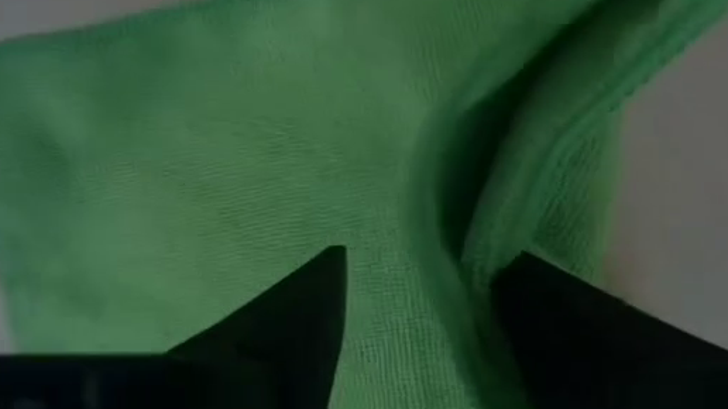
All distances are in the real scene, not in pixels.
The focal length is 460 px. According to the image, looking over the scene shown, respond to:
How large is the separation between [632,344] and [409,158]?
87 mm

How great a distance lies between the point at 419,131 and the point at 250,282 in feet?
0.252

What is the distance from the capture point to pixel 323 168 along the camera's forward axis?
14.8 cm

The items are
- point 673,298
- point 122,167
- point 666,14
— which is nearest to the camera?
point 666,14

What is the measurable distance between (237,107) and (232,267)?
54mm

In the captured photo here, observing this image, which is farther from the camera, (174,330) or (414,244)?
(174,330)

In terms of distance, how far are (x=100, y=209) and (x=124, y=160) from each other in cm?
2.1

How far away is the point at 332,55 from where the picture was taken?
0.446 feet

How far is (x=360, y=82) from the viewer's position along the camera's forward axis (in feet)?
0.445

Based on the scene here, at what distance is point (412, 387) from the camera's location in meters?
0.146

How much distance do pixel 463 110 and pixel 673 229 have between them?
73mm

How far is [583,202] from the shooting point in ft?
0.418

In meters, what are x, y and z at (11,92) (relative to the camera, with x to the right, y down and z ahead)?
(-0.124, -0.040, 0.167)

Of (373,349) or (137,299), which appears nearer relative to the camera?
(373,349)

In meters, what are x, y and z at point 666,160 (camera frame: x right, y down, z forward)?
(0.090, -0.013, 0.129)

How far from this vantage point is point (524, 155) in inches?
4.84

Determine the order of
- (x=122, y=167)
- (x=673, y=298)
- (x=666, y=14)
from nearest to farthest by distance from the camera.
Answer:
1. (x=666, y=14)
2. (x=673, y=298)
3. (x=122, y=167)

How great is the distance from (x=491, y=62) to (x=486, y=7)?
0.050 feet

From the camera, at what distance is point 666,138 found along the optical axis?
0.129 meters

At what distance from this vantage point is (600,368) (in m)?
0.065

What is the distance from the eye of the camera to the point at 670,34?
0.380 feet

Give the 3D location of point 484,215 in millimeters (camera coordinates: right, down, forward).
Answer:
(34, 3, 127)

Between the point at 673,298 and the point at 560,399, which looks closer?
the point at 560,399
